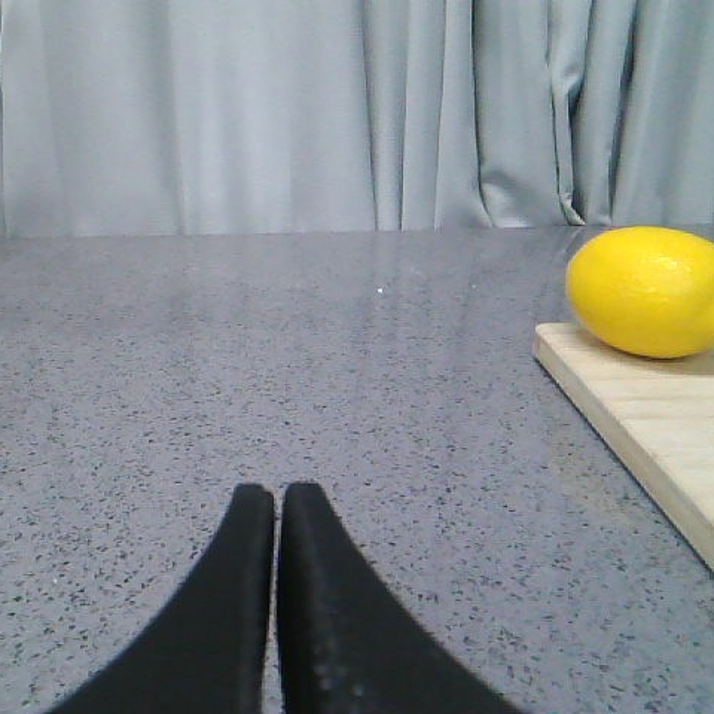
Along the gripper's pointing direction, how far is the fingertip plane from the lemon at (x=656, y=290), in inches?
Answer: 9.0 inches
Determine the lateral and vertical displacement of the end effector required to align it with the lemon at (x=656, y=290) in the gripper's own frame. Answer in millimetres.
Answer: 179 millimetres to the right, 33 millimetres down
